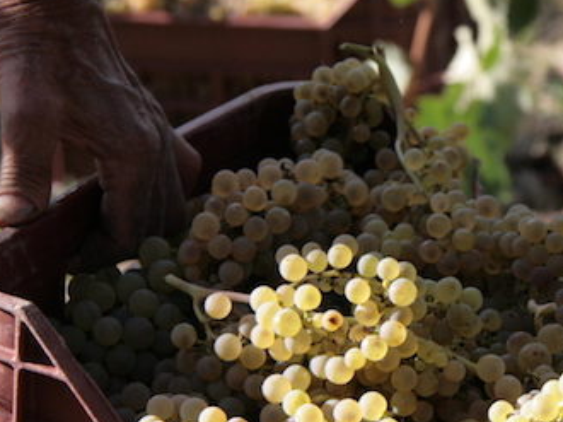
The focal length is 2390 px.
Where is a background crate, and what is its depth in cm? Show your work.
Position in the image: (285, 40)
Endpoints: (118, 40), (466, 12)
Size in the image = sqrt((466 - 118)**2 + (40 - 12)**2) = 349 px
Actual size ~ 35.9 cm
Distance = focal length * actual size / size in the image = 2390 * 35.9 / 349 = 245.8 cm
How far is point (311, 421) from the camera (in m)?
1.110
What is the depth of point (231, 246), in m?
1.266
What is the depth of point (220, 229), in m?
1.283
